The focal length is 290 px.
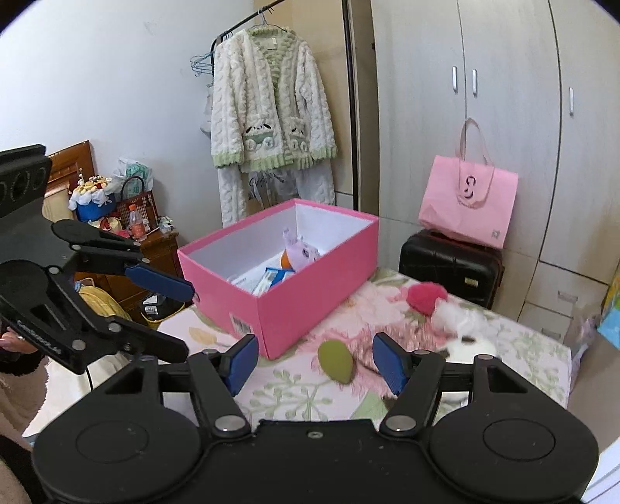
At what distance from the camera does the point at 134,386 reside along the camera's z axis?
73 millimetres

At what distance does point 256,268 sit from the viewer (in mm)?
574

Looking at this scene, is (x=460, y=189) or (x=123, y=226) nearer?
(x=460, y=189)

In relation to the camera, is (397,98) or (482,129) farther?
(397,98)

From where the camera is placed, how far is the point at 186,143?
1.413 m

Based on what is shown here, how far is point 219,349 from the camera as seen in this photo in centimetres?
39.3

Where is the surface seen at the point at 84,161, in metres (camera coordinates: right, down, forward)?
(-1.158, -0.570, 1.027)

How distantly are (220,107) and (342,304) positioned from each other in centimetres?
92.4

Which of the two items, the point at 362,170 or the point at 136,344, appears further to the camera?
the point at 362,170

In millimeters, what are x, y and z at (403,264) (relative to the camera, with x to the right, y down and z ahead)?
(319, -38, 995)

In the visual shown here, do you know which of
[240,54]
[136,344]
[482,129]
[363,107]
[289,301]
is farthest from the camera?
[363,107]

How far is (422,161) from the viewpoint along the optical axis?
3.235ft

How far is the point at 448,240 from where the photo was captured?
0.937m

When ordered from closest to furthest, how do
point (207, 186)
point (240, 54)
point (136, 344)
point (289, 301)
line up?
1. point (136, 344)
2. point (289, 301)
3. point (240, 54)
4. point (207, 186)

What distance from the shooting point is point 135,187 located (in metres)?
1.225

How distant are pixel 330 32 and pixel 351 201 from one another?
0.888 meters

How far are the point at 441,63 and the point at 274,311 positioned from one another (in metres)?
1.018

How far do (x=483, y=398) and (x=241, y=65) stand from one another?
1227 millimetres

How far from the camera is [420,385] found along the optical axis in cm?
7.6

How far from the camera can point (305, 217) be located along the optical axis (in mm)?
608

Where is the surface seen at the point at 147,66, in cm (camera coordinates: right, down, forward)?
(-88.5, -110.4, 103.8)

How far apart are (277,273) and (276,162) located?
76.1 cm

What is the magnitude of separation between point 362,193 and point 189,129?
41.10 inches
